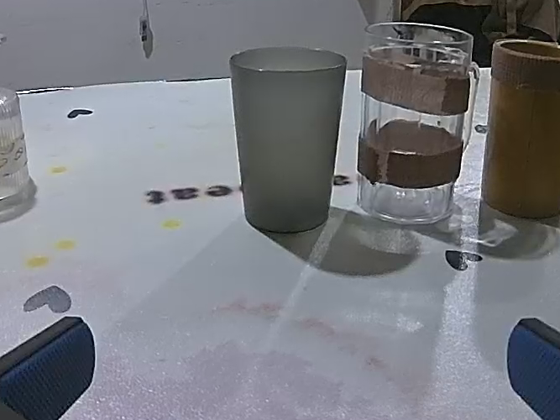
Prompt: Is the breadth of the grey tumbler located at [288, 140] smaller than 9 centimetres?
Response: Yes.

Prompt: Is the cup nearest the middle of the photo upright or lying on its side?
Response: It is standing upright.

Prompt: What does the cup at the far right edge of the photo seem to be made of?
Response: It looks like it is made of bamboo or wood.

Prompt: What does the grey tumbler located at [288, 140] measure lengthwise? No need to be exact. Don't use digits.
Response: Thirteen centimetres.

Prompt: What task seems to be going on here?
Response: The gripper seems to be facing some cups on a table, perhaps to pick one up.

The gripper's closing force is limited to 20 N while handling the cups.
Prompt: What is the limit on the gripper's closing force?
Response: 20 N

